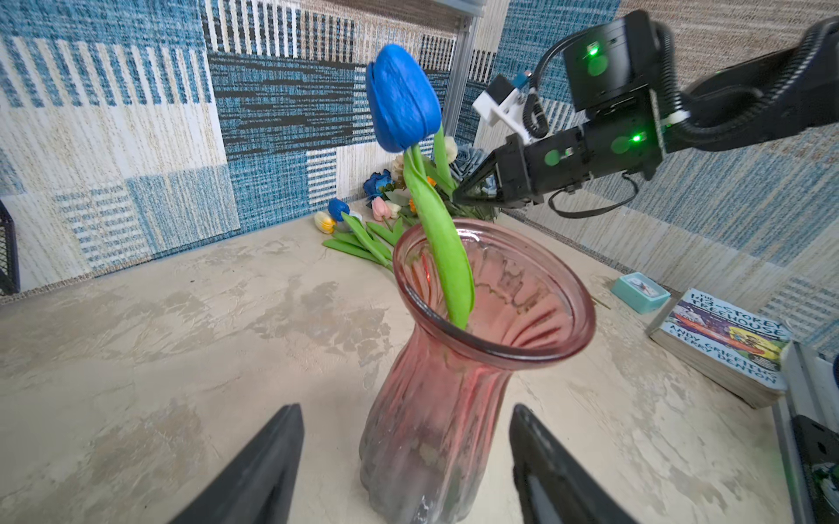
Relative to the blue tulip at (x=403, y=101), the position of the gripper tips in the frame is lower.
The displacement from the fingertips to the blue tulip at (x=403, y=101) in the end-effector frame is 0.1 in to the right, 3.4 in up and 3.1 in forward.
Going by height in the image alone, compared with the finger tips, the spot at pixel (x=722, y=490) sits lower.
